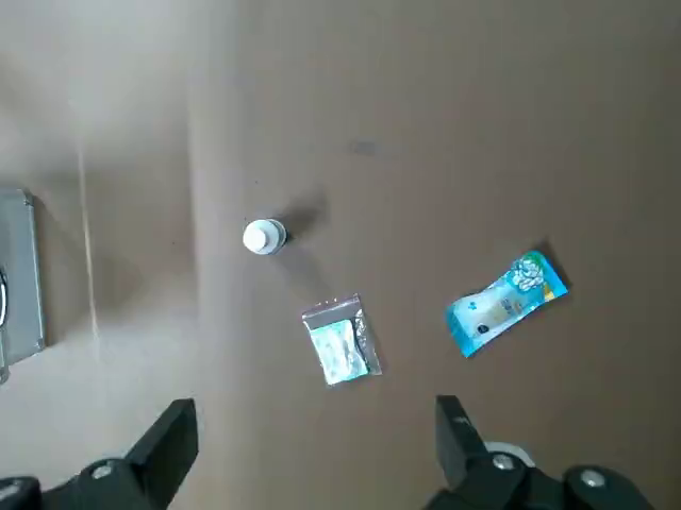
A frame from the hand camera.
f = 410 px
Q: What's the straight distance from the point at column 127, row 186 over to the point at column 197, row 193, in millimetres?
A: 106 mm
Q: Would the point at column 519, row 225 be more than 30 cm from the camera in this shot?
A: Yes
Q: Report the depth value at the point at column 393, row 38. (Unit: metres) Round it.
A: 0.56 m
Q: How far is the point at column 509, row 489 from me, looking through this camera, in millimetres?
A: 86 mm
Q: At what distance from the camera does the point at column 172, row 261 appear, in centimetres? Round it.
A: 61 cm
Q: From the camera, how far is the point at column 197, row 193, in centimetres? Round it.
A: 60 cm
